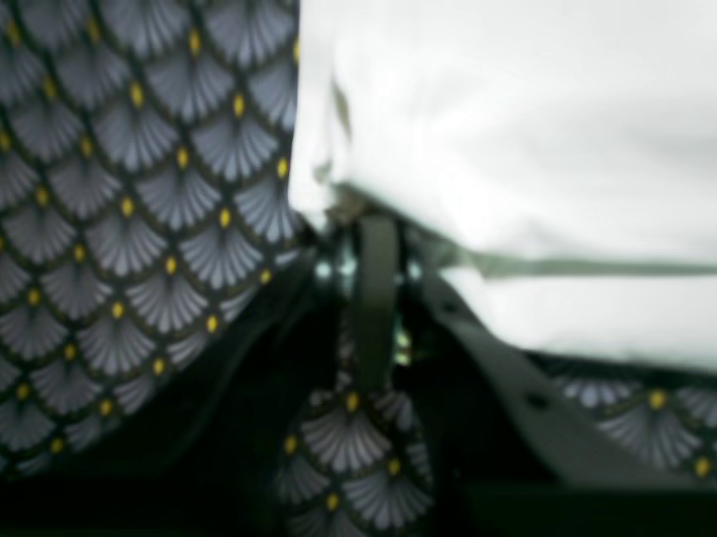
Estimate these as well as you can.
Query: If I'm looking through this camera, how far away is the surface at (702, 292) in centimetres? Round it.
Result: ~12 cm
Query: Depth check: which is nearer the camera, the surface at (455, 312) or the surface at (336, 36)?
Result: the surface at (455, 312)
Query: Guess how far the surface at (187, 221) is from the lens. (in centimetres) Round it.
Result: ~15 cm
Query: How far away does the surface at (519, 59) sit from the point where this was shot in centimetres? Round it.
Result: ~12 cm
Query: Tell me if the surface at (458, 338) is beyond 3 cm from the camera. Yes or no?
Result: yes
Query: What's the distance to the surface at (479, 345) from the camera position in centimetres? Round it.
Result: ~7 cm
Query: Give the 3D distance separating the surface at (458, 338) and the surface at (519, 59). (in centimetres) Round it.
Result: ~10 cm
